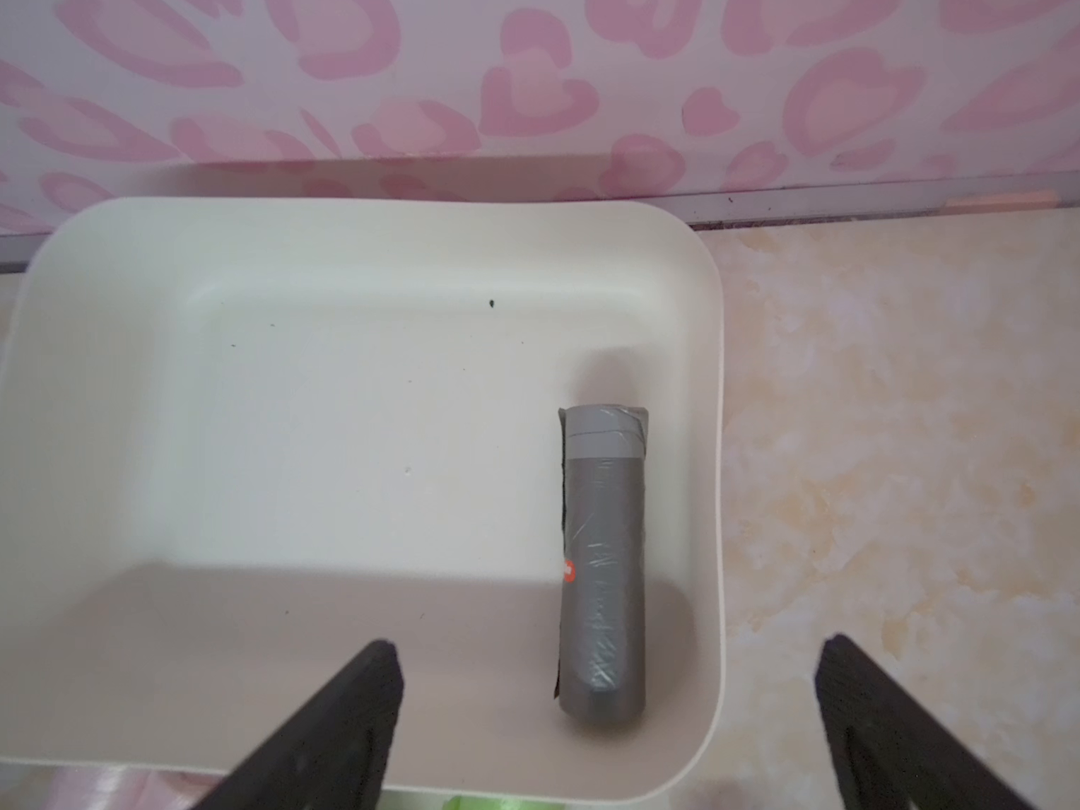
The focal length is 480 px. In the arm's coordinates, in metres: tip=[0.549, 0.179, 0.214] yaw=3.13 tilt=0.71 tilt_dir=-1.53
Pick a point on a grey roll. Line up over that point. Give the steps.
Grey roll: at (602, 558)
Spot straight below the gripper: (615, 581)
Offset right in the picture ≈ -0.006 m
Offset up in the picture ≈ 0.010 m
Picture right, in the arm's axes = (cos(yaw), sin(yaw)) = (cos(3.13), sin(3.13)) = (-1.000, 0.012)
Picture up, in the arm's axes = (-sin(yaw), cos(yaw)) = (-0.012, -1.000)
Move = offset right * picture right + offset up * picture up = -0.006 * (-1.000, 0.012) + 0.010 * (-0.012, -1.000) = (0.006, -0.010) m
Target = tip + move = (0.549, 0.179) + (0.006, -0.010) = (0.555, 0.169) m
Distance to move = sqrt(0.006^2 + (-0.010)^2) = 0.012 m
Already lined up (within 0.02 m)? 0.012 < 0.02, so yes
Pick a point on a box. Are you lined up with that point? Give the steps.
Box: at (112, 278)
Spot straight below the gripper: (615, 581)
Offset right in the picture ≈ -0.280 m
Offset up in the picture ≈ 0.147 m
Picture right, in the arm's axes = (cos(yaw), sin(yaw)) = (cos(3.13), sin(3.13)) = (-1.000, 0.012)
Picture up, in the arm's axes = (-sin(yaw), cos(yaw)) = (-0.012, -1.000)
Move = offset right * picture right + offset up * picture up = -0.280 * (-1.000, 0.012) + 0.147 * (-0.012, -1.000) = (0.278, -0.150) m
Target = tip + move = (0.549, 0.179) + (0.278, -0.150) = (0.827, 0.029) m
Distance to move = sqrt(0.278^2 + (-0.150)^2) = 0.316 m
Lined up (within 0.02 m)? 0.316 >= 0.02, so no
